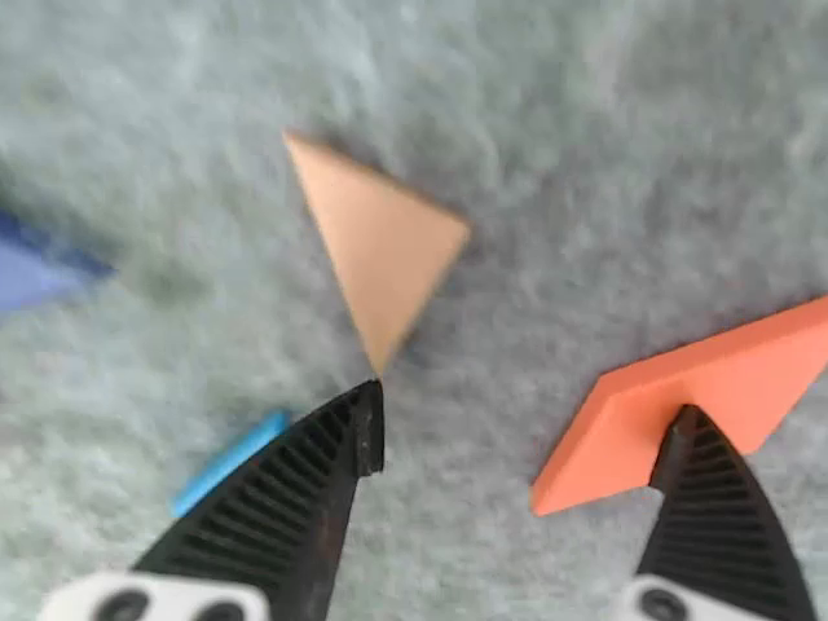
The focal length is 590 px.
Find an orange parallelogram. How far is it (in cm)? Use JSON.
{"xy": [745, 374], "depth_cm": 10.4}
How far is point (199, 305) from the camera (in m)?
0.109
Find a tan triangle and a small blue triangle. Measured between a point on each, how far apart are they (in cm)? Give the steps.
Tan triangle: at (392, 242), depth ≈ 9.7 cm
Small blue triangle: at (42, 271), depth ≈ 10.6 cm
Difference across the image ≈ 6.3 cm
Depth difference = 10.6 − 9.7 = 0.9 cm
Total distance = √(difference across the image² + depth difference²) = √(6.3² + 0.9²) = 6.4 cm
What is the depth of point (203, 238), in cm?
10.2
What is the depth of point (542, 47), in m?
0.084
